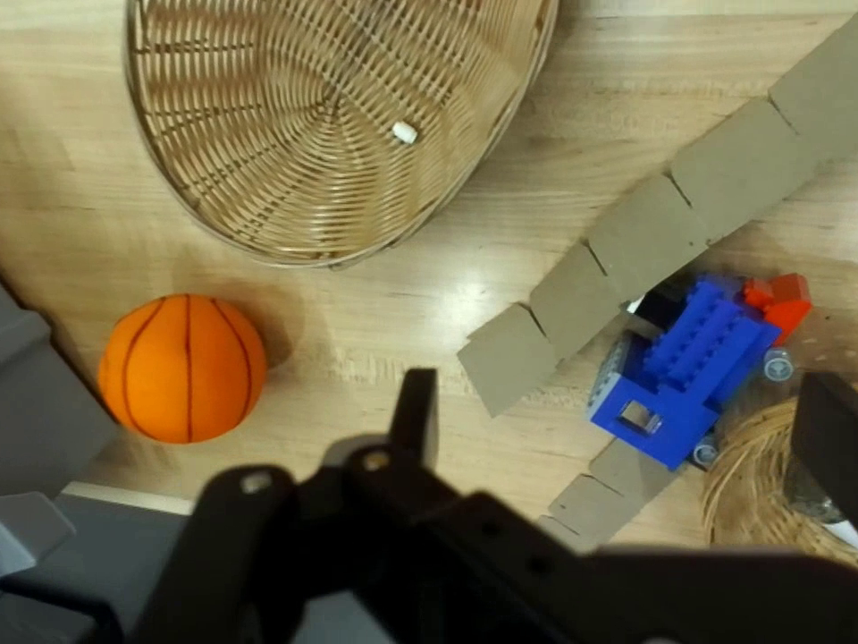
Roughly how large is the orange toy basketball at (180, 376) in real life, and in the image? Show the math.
True size ≈ 8.6 cm
Opposite edges: (160, 442), (206, 295)
Apparent size = sqrt((206 - 160)^2 + (442 - 295)^2) = 154 px
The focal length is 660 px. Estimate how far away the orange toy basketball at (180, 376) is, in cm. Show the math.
Depth = focal length * true size / apparent size = 660 * 8.6 / 154 = 36.9 cm
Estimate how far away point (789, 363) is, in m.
0.28
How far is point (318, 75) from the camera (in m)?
0.32
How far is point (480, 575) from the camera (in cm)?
8.2
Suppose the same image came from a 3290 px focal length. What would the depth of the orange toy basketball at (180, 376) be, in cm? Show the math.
Depth = focal length * true size / apparent size = 3290 * 8.6 / 154 = 183.7 cm
